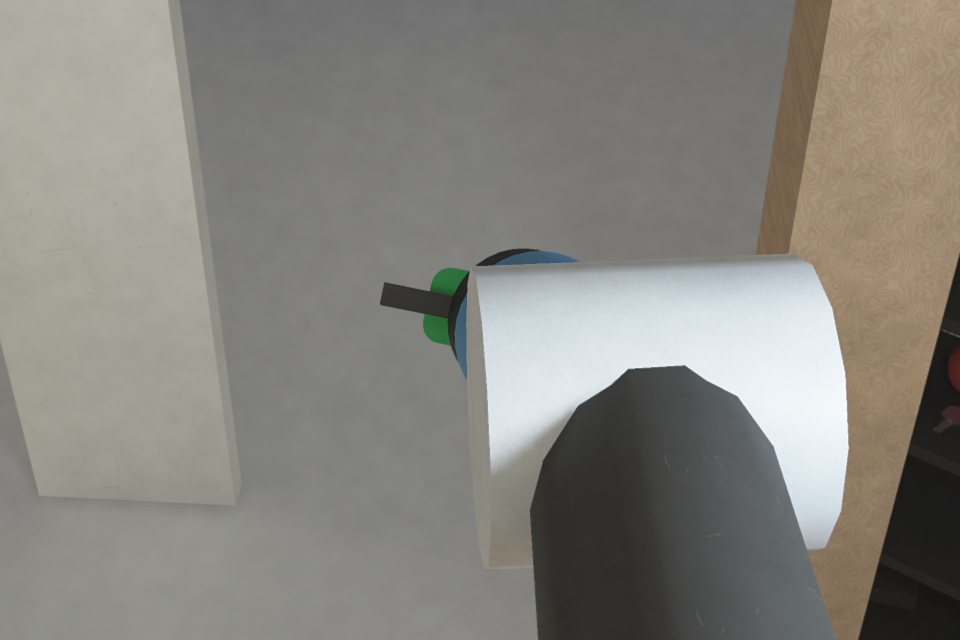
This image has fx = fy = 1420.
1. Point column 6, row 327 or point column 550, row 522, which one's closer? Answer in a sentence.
Point column 550, row 522 sits closer.
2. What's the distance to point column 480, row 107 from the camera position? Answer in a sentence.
Its depth is about 2.85 m.
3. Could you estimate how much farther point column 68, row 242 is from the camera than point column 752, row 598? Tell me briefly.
1.40 m, approximately.
